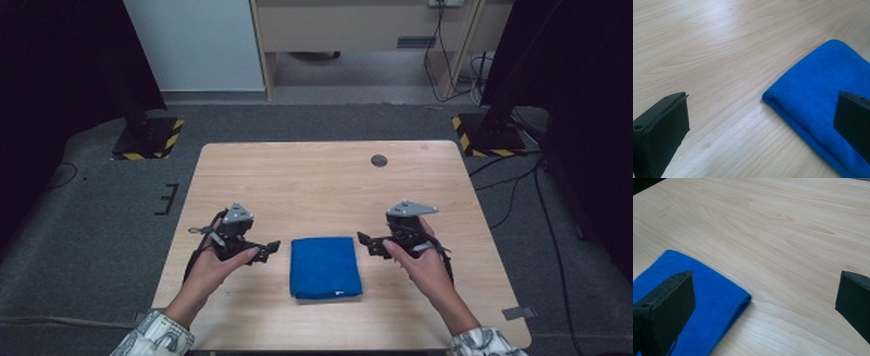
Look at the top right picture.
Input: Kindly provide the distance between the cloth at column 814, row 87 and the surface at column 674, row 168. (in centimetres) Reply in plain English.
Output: Roughly 17.6 cm in a straight line.
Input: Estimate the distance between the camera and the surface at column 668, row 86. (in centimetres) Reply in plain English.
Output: The depth is 19.5 cm.
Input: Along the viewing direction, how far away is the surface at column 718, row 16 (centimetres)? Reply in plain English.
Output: 27.6 cm from the camera.
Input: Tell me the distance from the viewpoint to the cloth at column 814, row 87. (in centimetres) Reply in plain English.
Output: About 19.9 cm from the camera.
